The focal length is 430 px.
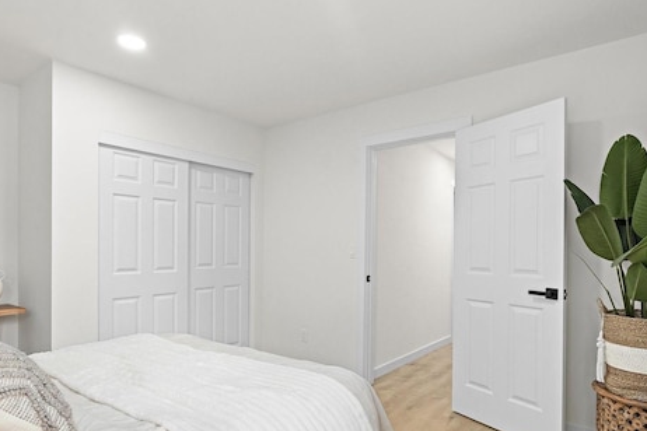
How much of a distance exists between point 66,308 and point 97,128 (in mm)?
1330

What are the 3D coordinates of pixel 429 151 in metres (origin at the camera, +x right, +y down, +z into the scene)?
(1.28, -0.76, 5.36)

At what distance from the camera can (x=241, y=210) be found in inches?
176

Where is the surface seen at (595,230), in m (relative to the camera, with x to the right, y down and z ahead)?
(1.40, 0.08, 2.24)

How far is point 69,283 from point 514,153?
3174 millimetres

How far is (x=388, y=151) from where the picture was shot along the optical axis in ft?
14.6

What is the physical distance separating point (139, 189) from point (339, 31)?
79.1 inches

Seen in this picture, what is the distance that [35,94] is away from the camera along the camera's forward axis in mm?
3182

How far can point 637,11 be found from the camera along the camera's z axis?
8.01 feet

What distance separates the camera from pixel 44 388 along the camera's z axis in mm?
1219

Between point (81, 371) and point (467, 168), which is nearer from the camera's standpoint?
point (81, 371)

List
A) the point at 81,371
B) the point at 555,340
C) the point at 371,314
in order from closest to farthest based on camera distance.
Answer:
the point at 81,371 < the point at 555,340 < the point at 371,314

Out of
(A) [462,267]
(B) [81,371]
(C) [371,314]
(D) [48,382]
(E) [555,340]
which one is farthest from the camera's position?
(C) [371,314]

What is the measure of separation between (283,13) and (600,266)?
2.41m

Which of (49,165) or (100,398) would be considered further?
(49,165)

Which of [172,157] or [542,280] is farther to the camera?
[172,157]

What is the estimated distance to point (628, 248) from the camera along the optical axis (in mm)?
2340

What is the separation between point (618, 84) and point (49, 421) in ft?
10.8

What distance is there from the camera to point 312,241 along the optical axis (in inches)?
165

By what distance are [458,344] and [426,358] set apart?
1.83 meters

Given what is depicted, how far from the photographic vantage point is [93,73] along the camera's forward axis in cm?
323

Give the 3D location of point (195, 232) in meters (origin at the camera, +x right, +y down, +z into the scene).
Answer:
(-1.19, 0.17, 3.99)

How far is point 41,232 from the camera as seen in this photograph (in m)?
3.00
